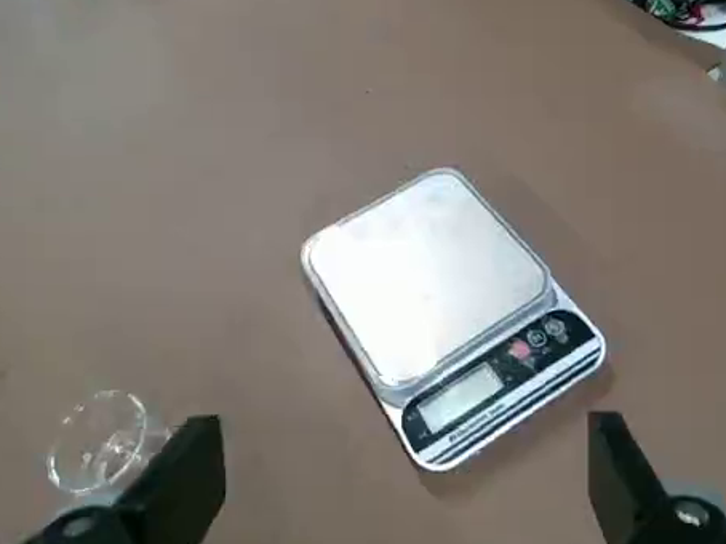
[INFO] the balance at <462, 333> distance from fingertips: 26.3 centimetres
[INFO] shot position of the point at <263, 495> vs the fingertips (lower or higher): lower
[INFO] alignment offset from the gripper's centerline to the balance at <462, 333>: 2.0 centimetres to the right, then 6.5 centimetres down
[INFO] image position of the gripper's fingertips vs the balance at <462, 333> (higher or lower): lower
